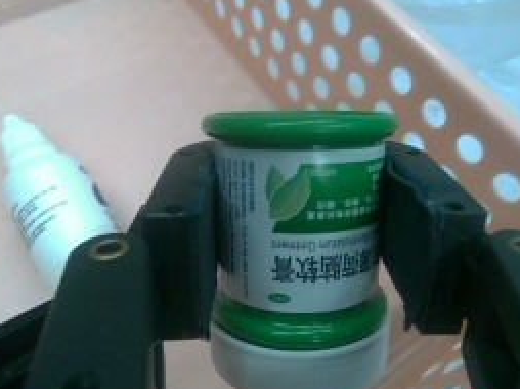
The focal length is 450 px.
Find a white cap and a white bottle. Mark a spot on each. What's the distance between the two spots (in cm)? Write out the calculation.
White cap: pixel (285, 375), depth ≈ 8.1 cm
White bottle: pixel (56, 203), depth ≈ 14.9 cm
Gap in the image plane ≈ 8.2 cm
Depth gap = 14.9 - 8.1 = 6.8 cm
Total distance = √(gap in the image plane² + depth gap²) = √(8.2² + 6.8²) = 10.7 cm
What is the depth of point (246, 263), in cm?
8.1
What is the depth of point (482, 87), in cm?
12.1
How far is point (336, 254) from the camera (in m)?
0.08
